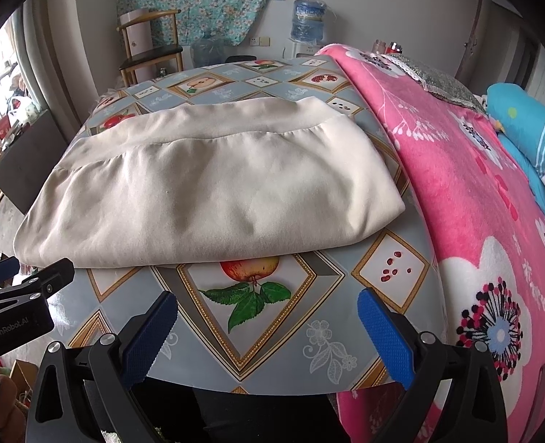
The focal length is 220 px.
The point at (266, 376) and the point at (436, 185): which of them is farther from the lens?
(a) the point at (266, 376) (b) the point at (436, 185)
(b) the point at (436, 185)
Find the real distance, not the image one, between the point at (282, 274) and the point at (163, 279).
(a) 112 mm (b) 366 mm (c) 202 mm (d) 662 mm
(a) 112 mm
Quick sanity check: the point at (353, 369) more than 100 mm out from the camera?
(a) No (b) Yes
(b) Yes
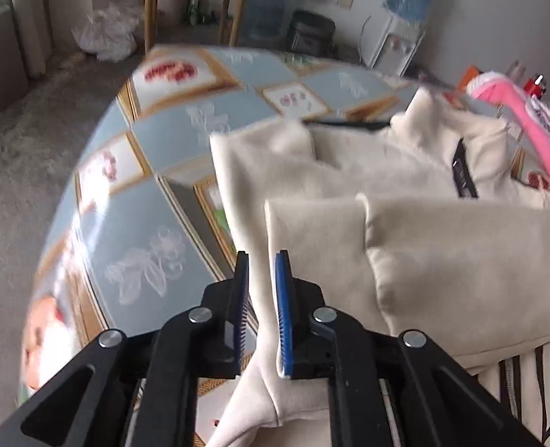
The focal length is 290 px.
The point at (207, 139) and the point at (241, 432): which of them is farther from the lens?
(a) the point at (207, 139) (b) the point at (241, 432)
(a) the point at (207, 139)
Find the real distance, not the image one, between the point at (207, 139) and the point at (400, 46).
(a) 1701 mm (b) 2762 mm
(a) 1701 mm
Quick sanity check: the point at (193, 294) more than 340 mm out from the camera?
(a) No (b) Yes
(a) No
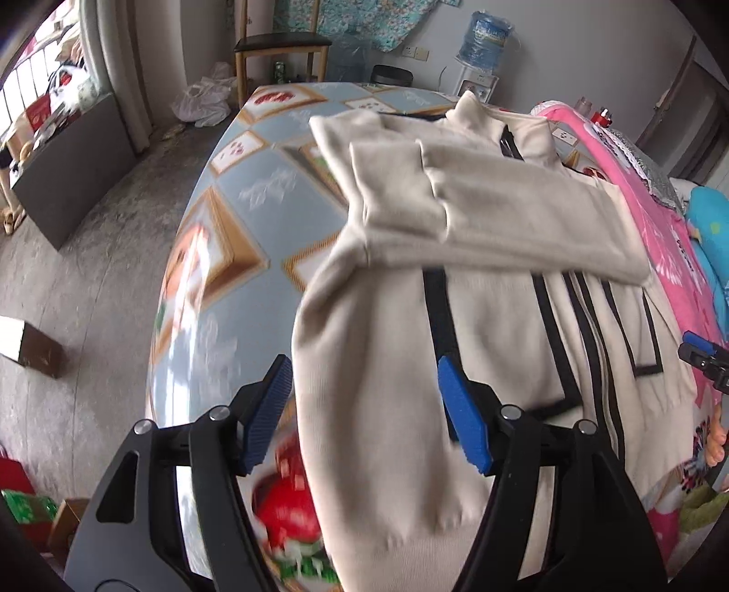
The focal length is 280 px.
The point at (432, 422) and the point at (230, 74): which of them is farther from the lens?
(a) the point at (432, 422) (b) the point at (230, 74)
(b) the point at (230, 74)
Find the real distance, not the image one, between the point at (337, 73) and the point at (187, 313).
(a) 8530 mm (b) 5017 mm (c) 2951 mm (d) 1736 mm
(d) 1736 mm
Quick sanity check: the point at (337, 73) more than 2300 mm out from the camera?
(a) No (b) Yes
(a) No
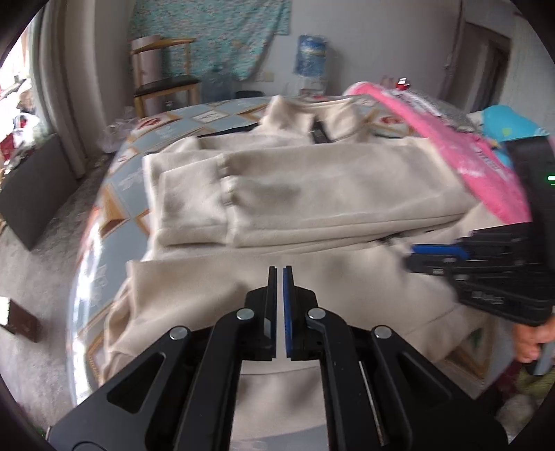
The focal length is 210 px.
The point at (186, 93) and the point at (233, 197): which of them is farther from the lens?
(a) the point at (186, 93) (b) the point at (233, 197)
(a) the point at (186, 93)
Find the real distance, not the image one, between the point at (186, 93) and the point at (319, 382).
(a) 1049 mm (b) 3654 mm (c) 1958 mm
(c) 1958 mm
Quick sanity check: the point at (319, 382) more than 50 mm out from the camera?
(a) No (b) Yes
(b) Yes
